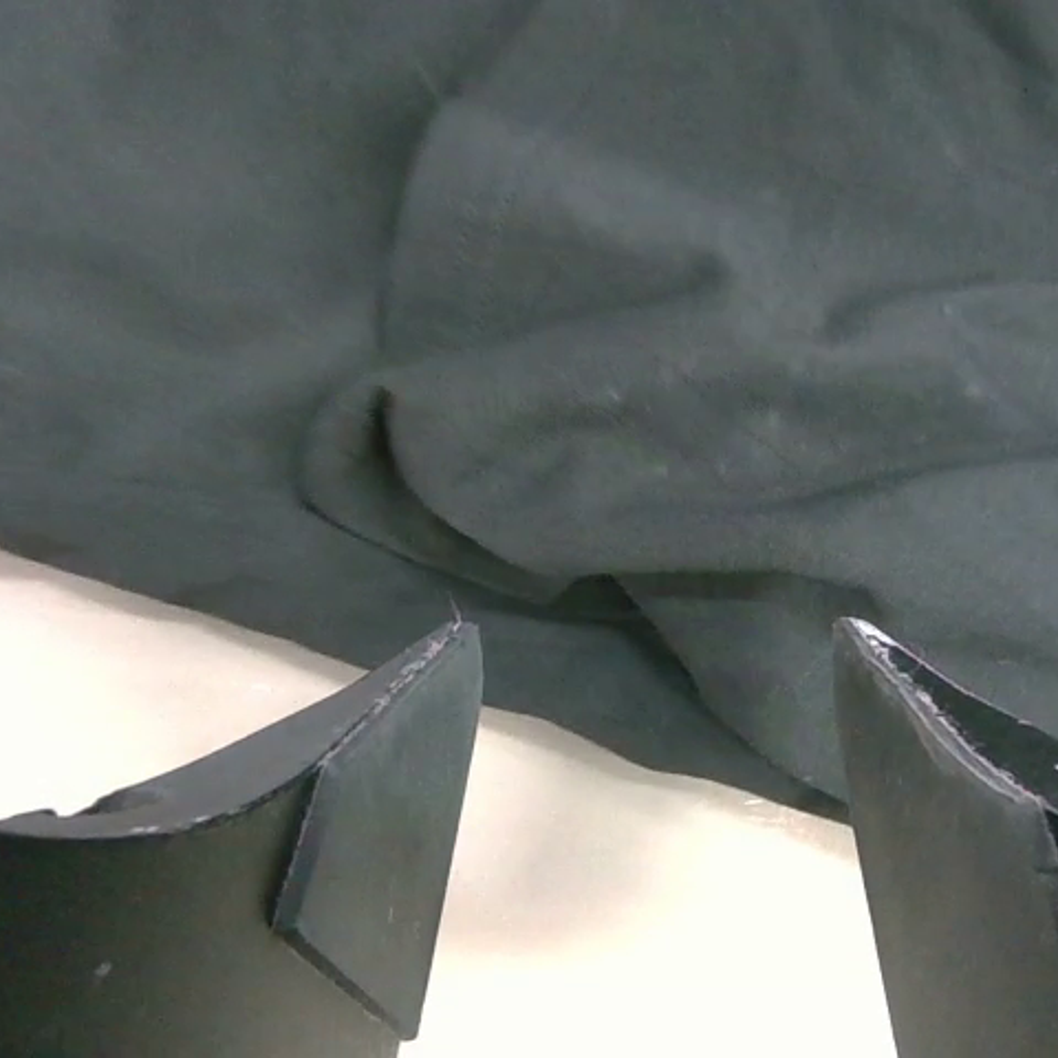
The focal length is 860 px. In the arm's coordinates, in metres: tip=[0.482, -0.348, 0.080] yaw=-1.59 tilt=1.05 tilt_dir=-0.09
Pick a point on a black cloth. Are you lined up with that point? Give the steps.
Black cloth: pixel (662, 336)
Going straight down, the gripper lands at: (630, 651)
Error right in the image: about 0.004 m
Error up in the image: about 0.062 m
Image right, in the arm's axes = (cos(yaw), sin(yaw)) = (cos(-1.59), sin(-1.59)) = (-0.019, -1.000)
Image up, in the arm's axes = (-sin(yaw), cos(yaw)) = (1.000, -0.019)
Move = error right * image right + error up * image up = 0.004 * (-0.019, -1.000) + 0.062 * (1.000, -0.019) = (0.062, -0.005) m
Goal = tip + move = (0.482, -0.348) + (0.062, -0.005) = (0.544, -0.353) m
Distance to move = sqrt(0.062^2 + (-0.005)^2) = 0.062 m
Lined up (within 0.02 m)? 0.062 >= 0.02, so no
